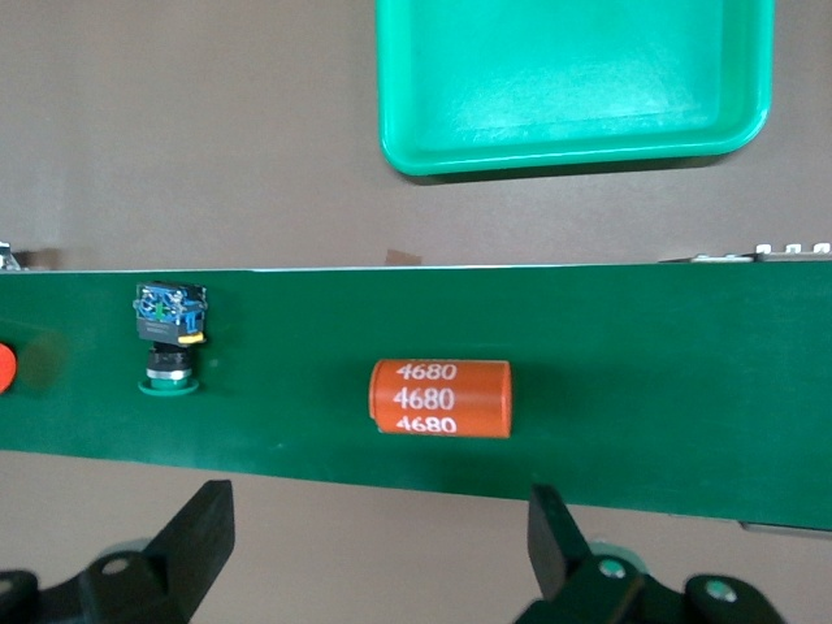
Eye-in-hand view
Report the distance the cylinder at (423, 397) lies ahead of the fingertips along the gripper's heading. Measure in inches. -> 4.0 inches
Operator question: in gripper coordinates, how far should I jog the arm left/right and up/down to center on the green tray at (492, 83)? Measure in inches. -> 2.6 inches right, 8.0 inches up
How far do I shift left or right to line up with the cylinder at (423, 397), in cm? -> 1.4 centimetres right
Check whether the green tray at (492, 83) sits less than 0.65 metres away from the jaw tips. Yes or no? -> yes
